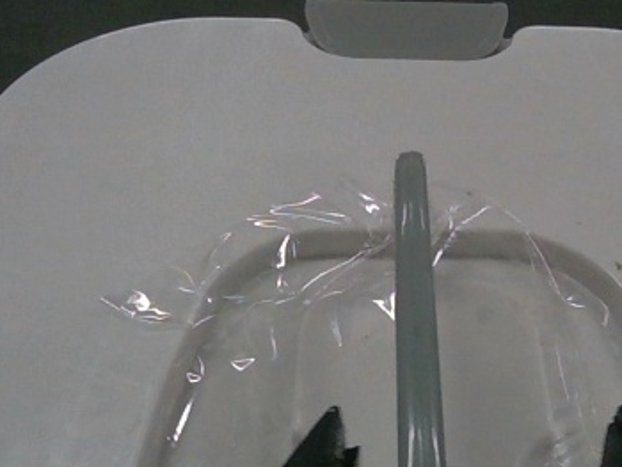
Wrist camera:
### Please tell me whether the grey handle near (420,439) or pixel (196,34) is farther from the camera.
Pixel (196,34).

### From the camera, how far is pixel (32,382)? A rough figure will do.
14 centimetres.

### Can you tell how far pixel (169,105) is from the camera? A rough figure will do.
20 centimetres.

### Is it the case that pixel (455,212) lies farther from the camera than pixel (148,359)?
Yes.

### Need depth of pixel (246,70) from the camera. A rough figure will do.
20 centimetres.

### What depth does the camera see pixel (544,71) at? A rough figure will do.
19 centimetres.

